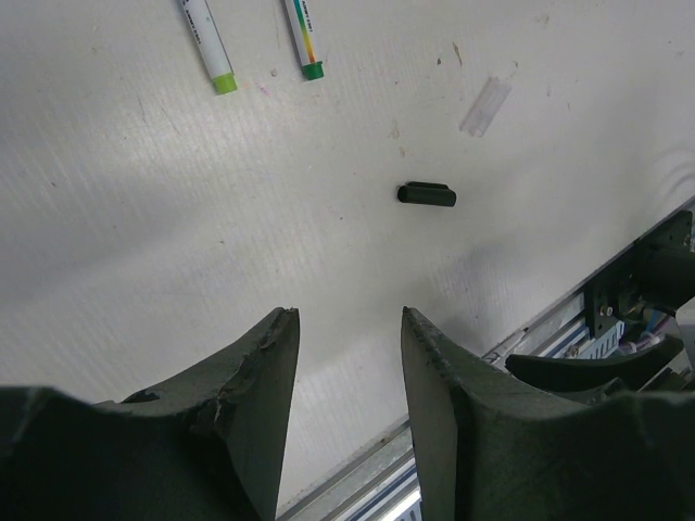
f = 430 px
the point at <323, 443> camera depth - 28.9 cm
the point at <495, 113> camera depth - 29.7 cm
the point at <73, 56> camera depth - 16.9 cm
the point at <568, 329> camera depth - 43.1 cm
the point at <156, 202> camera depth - 19.9 cm
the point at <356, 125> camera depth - 24.3 cm
